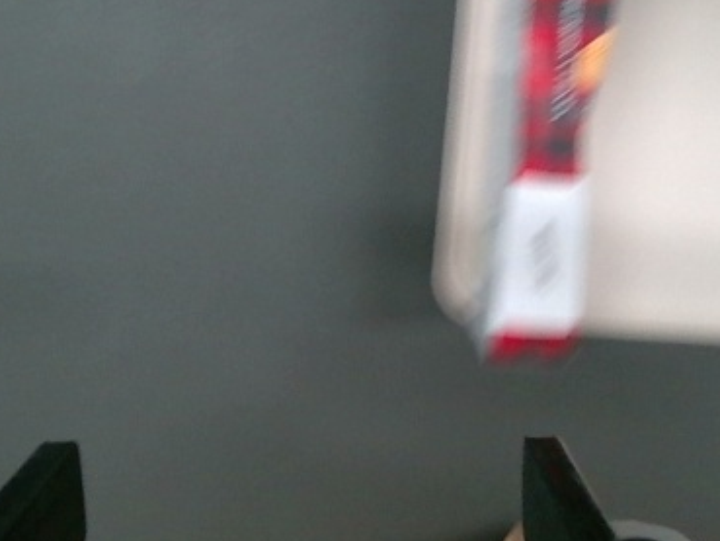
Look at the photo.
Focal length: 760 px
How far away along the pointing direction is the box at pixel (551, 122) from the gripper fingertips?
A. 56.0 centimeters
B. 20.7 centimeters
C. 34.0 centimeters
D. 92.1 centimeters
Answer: B
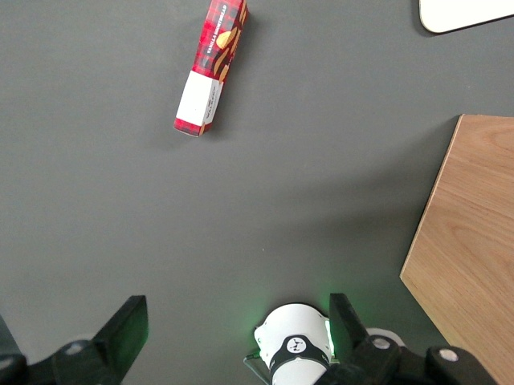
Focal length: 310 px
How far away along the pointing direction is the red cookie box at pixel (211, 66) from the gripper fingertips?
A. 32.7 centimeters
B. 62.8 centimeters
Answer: A
